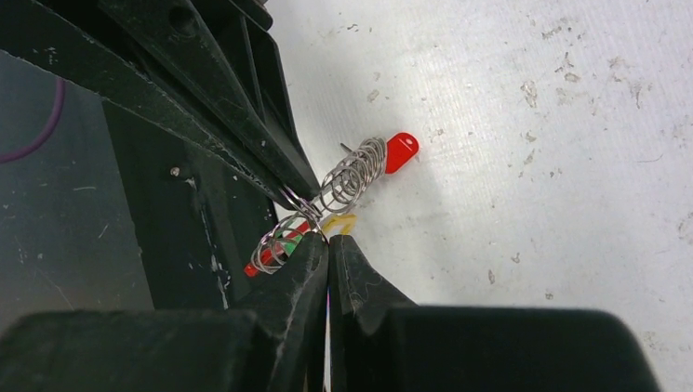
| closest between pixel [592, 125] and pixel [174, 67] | pixel [174, 67] |
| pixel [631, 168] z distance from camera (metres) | 0.307 |
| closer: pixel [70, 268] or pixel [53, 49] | pixel [53, 49] |
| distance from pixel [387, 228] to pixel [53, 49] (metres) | 0.261 |
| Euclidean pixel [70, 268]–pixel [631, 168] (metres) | 0.498 |
